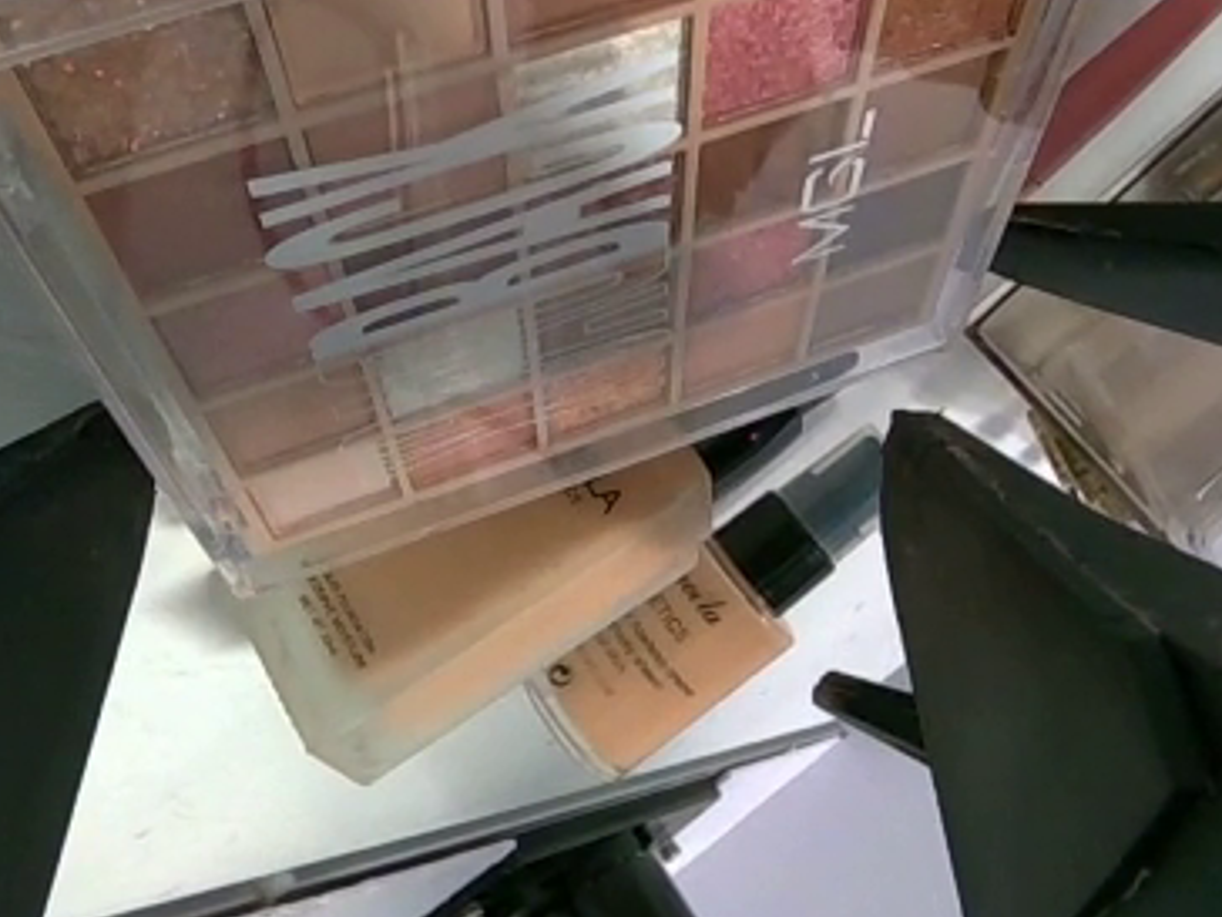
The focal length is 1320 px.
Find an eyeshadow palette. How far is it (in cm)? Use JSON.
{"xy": [438, 169], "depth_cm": 12.3}
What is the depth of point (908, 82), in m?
0.14
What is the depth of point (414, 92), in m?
0.12
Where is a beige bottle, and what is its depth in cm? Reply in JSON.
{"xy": [387, 649], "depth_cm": 18.5}
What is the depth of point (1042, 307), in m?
0.32
